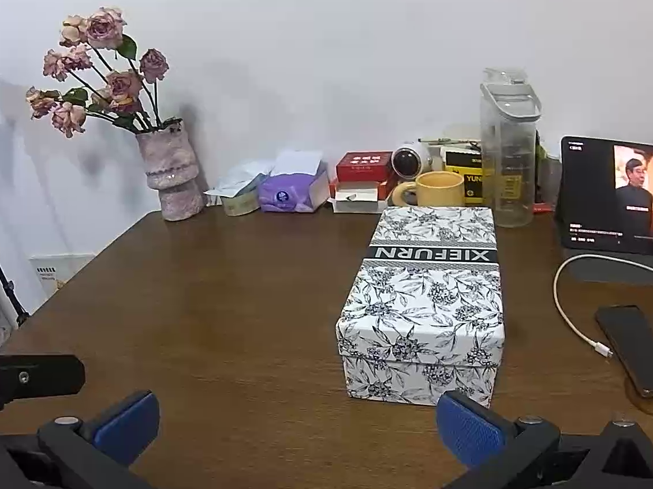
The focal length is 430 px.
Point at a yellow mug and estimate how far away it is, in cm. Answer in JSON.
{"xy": [440, 187], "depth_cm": 66.1}
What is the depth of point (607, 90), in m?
0.64
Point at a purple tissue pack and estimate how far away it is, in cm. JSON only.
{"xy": [290, 192], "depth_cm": 83.0}
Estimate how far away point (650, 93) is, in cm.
60.4
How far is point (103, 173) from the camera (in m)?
1.13
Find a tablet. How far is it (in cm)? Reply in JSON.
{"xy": [629, 197], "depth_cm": 53.4}
